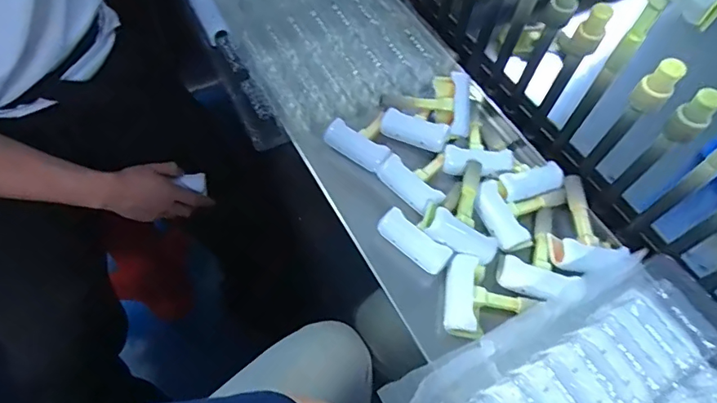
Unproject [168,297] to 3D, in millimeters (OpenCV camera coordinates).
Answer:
(-452, 228, 1130)

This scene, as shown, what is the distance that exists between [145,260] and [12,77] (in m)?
0.539

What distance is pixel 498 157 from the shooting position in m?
0.557

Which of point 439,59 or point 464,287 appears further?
point 439,59

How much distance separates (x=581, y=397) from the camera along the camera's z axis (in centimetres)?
41.4

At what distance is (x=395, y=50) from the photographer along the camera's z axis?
0.623 m

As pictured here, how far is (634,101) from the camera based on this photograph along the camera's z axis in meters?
0.454

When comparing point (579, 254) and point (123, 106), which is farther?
point (123, 106)

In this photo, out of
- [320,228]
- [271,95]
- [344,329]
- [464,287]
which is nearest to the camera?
[464,287]

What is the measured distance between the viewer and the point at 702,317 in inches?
17.43

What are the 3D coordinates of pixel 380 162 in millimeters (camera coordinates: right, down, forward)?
(24, -43, 545)

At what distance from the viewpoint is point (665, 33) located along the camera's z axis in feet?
3.210

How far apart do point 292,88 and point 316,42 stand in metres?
0.084

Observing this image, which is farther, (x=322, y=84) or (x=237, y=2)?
(x=237, y=2)

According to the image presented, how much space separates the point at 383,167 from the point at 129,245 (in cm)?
65.6

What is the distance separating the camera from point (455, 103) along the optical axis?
1.888 feet

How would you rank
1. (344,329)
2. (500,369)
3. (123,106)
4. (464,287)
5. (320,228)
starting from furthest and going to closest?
(320,228) → (123,106) → (344,329) → (464,287) → (500,369)

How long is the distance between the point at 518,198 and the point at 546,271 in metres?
0.086

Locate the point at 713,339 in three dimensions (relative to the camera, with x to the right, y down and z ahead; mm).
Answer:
(293, 115, 435)

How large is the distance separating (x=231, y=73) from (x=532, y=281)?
1.329 ft

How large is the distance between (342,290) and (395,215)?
0.863 m

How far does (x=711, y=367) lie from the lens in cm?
42.9

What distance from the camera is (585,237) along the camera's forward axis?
0.513 m
